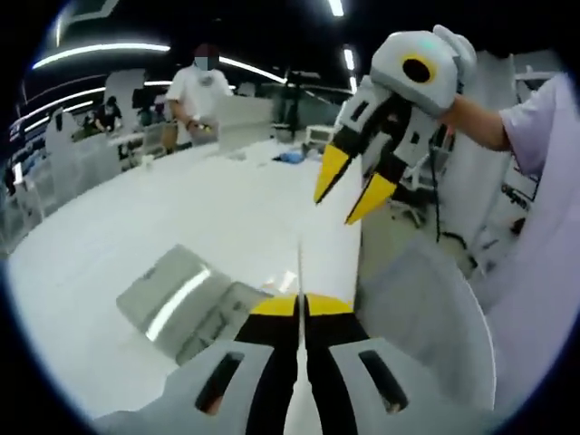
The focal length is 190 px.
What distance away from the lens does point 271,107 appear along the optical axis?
1.489m

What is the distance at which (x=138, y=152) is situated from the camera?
6.257 ft

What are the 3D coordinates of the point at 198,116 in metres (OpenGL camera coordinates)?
(-0.725, 0.696, -1.168)

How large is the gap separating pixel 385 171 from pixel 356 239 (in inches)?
14.59

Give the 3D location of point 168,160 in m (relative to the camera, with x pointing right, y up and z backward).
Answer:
(-0.775, 0.300, -0.943)

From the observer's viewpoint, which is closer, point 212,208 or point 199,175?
point 212,208

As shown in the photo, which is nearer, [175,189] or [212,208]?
[212,208]

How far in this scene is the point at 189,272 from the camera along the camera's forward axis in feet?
0.855

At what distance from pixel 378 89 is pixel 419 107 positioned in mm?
42

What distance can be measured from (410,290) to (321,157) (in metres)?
1.016

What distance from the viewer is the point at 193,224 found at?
458mm

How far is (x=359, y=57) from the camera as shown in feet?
10.392

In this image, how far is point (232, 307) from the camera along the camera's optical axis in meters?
0.260

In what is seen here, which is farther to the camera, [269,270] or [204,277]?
[269,270]

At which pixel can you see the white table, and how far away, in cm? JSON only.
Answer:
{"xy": [136, 227], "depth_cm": 40.0}

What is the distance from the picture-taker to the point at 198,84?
108.2 cm

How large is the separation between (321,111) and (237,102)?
13.688 ft

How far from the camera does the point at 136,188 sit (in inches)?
23.61
